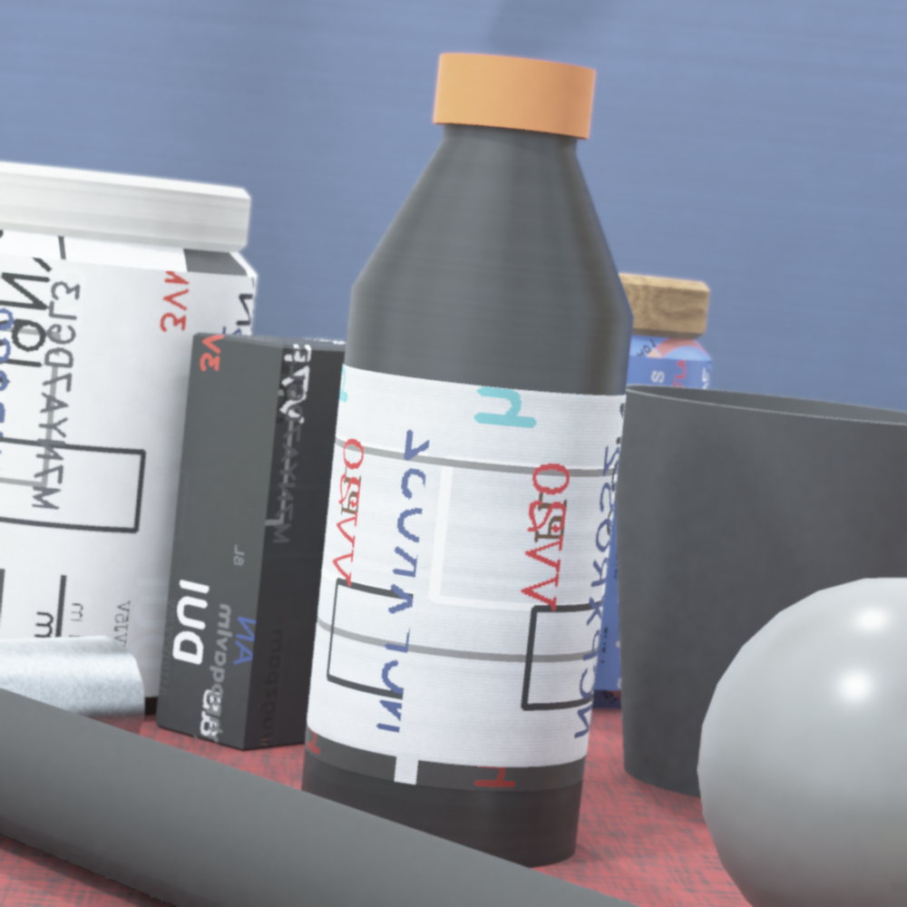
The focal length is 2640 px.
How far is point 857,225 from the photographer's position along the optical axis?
3.764 feet

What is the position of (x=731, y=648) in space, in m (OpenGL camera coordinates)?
(0.060, -0.042, -0.572)

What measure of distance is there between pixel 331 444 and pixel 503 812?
122 millimetres

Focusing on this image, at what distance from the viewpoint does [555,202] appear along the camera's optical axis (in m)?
0.494

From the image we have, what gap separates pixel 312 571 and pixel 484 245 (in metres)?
0.125

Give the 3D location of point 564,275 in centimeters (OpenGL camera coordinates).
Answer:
(2.1, 3.3, -48.9)

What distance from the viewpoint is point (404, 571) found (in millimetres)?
490

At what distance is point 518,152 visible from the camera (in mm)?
495

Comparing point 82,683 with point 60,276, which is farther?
point 60,276

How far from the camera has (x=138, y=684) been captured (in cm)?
54.1

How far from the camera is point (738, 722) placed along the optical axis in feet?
1.437

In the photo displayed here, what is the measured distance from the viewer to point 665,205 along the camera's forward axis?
45.92 inches

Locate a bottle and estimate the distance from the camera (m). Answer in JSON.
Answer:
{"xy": [475, 481], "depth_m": 0.486}

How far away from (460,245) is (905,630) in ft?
0.376

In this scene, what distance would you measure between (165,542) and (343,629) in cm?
11.0

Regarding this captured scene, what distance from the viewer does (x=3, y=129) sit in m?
1.237

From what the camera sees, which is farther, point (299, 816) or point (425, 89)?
point (425, 89)

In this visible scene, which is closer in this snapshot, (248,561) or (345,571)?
(345,571)
